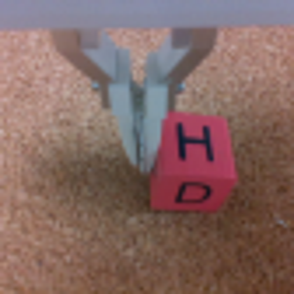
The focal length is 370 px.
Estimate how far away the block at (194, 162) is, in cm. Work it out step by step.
Actual size ≈ 4.4 cm
Opposite edges: (192, 207), (198, 116)
Size in the image = √((198 − 192)² + (207 − 116)²) = 91 px
Depth = focal length × actual size ÷ size in the image = 370 × 4.4 ÷ 91 = 17.9 cm
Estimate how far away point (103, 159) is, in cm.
20.8
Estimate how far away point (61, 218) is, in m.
0.188
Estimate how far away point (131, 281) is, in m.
0.171
